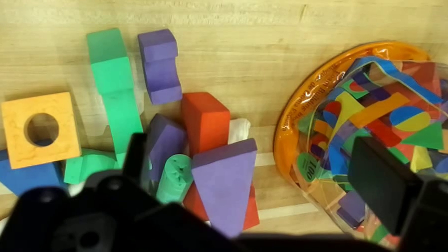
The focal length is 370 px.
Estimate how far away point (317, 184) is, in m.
0.533
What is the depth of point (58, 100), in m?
0.412
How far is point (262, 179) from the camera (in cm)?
61.9
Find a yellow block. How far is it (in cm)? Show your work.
Position in the image: (28, 154)
Endpoints: (5, 136), (74, 123)
Size in the image = sqrt((74 - 5)^2 + (136 - 123)^2) = 70 px
Physical size: about 7.4 cm
Distance from the camera = focal length * physical size / size in the image = 370 * 7.4 / 70 = 39.1 cm
